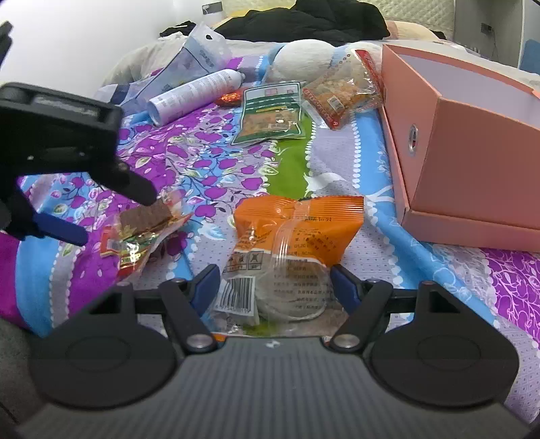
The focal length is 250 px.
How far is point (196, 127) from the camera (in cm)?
37.6
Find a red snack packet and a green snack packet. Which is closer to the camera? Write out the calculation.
Red snack packet: pixel (341, 96), depth ~ 33.2 cm
Green snack packet: pixel (271, 113), depth ~ 37.2 cm
Comparison: 33.2 < 37.2
Closer: red snack packet
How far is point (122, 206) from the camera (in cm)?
24.9
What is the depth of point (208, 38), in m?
0.434
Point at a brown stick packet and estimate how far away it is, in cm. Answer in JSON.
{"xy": [144, 226], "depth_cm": 20.2}
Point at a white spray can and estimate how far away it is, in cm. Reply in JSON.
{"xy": [195, 95], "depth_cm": 42.4}
